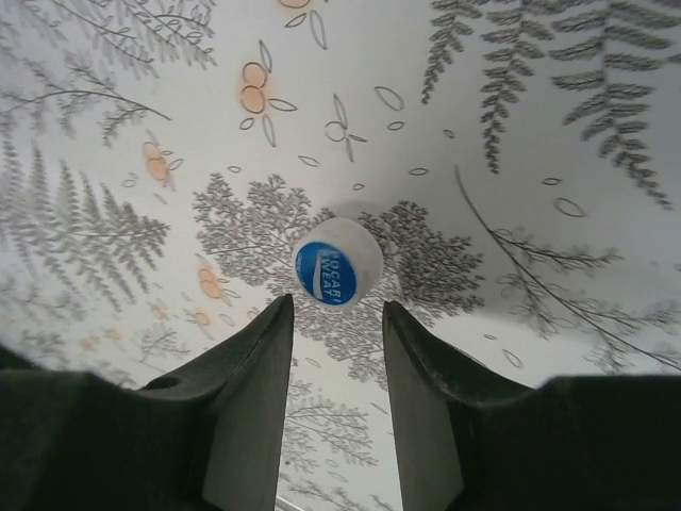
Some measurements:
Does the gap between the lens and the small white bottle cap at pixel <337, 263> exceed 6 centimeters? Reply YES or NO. YES.
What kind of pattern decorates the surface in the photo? Ferns, leafy sprigs and berries
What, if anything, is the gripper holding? The gripper is open and isn't holding anything.
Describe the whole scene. Two dark gripper fingers reach in from the bottom of the view over a pale surface printed with grey ferns, leafy sprigs and orange berries. A small, round white object with a blue top and white lettering, which looks like a bottle cap, sits near the middle, just beyond the fingertips.
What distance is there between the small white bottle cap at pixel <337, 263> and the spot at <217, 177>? 6.5 centimeters.
